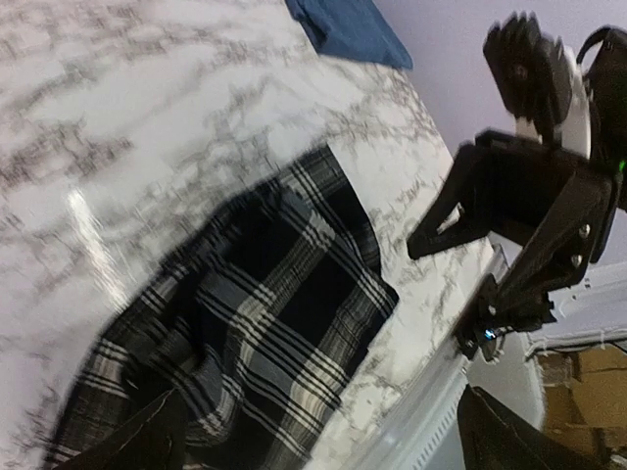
Distance of the plaid cloth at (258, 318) from the lens? Report lengths in cm.
=> 21.7 centimetres
Within 3 centimetres, is the end effector aimed at the plaid cloth? Return a boolean.
=> false
